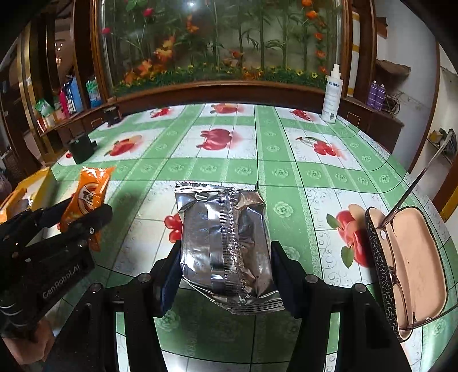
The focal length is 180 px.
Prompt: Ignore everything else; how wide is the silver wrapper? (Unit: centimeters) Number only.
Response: 5.6

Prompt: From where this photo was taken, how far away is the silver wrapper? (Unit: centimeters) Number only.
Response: 10.3

